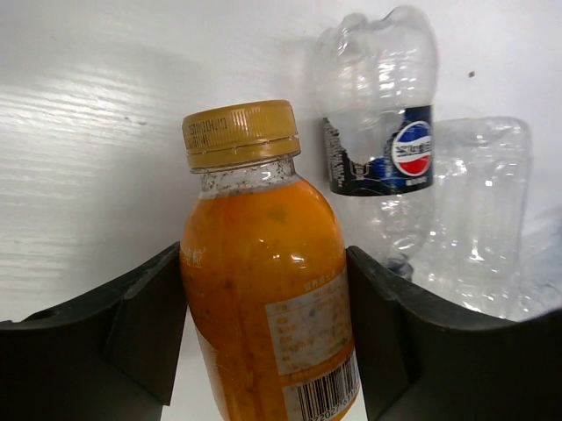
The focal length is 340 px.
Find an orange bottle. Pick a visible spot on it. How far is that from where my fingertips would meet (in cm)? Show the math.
Where the fingertips would meet: pixel (269, 252), depth ≈ 14.9 cm
Orange bottle: pixel (264, 253), depth ≈ 10.4 cm
Ahead = object depth - fingertip depth = 10.4 - 14.9 = -4.5 cm
Right of the fingertips ≈ 0.0 cm
Down from the fingertips ≈ -0.5 cm
Straight-line distance = sqrt(ahead^2 + right^2 + down^2) = sqrt((-4.5)^2 + 0.0^2 + (-0.5)^2) = 4.5 cm
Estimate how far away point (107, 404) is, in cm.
7.7
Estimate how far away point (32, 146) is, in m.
0.154
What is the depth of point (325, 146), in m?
0.209
